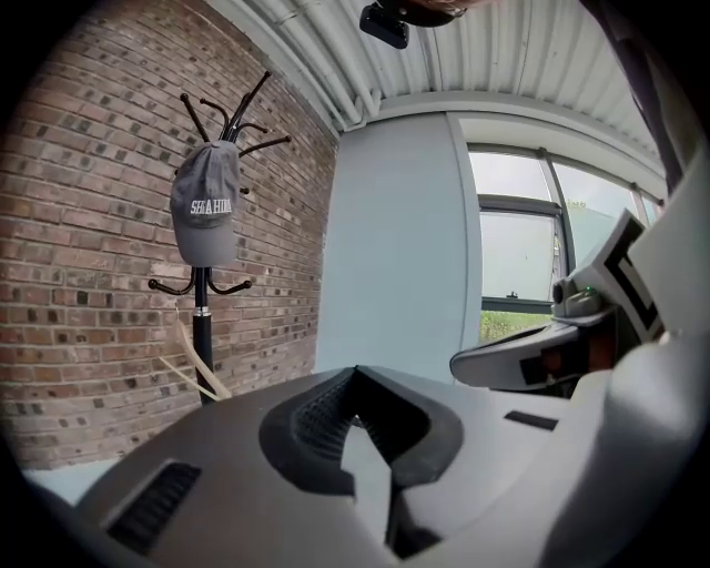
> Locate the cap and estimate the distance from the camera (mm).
column 205, row 217, 240 mm
